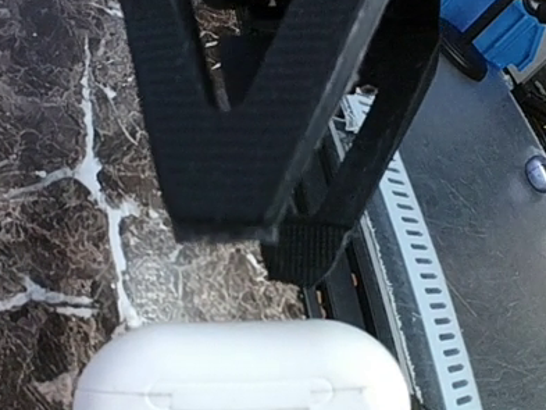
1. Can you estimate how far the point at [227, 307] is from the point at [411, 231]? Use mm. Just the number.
163
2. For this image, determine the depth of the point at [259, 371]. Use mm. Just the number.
82
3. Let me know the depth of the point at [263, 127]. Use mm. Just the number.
58
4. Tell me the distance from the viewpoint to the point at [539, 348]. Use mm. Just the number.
348
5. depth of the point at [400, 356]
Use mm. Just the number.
261
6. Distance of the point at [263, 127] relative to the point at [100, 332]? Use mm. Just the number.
154
